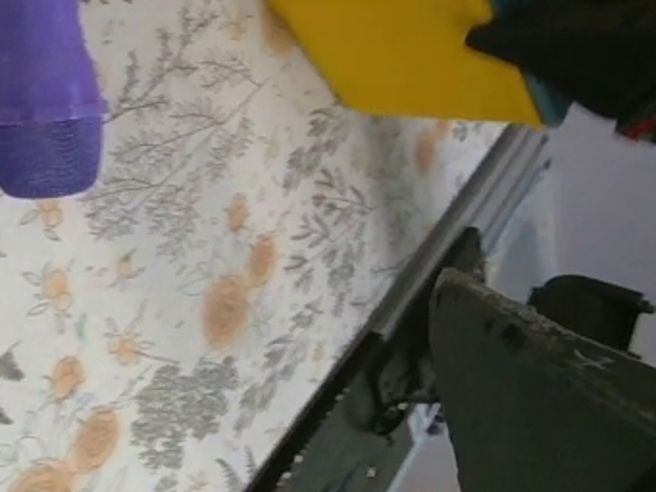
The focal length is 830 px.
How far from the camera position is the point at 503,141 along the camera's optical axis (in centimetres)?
81.8

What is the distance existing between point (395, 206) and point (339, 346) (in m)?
0.116

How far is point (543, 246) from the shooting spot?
94.4cm

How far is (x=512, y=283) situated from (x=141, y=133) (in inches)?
21.95

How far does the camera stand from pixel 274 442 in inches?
20.40

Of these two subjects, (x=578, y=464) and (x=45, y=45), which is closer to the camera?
(x=578, y=464)

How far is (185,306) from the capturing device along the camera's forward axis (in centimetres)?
42.7

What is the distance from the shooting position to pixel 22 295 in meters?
0.332

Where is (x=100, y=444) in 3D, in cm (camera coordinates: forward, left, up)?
(38.6, 10.8, -9.4)

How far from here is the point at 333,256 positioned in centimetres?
55.4

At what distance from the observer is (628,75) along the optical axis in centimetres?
38.8

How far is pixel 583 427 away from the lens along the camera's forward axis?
94 millimetres

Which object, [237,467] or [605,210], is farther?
[605,210]

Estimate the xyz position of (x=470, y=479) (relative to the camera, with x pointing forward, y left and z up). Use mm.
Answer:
(131, -20, -34)

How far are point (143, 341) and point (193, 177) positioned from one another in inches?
3.40

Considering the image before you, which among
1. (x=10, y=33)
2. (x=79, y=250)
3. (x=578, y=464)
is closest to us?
(x=578, y=464)

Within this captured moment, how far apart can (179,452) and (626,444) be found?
379mm

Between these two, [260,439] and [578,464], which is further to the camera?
[260,439]

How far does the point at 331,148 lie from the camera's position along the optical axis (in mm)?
537

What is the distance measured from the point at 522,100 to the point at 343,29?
0.102m

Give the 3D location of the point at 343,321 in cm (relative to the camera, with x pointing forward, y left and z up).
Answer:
(57.8, -0.8, -5.1)

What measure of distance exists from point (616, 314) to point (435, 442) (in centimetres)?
20.6

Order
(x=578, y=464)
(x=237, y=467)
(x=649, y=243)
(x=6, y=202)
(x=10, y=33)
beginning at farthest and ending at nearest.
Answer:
(x=649, y=243) > (x=237, y=467) > (x=6, y=202) > (x=10, y=33) > (x=578, y=464)
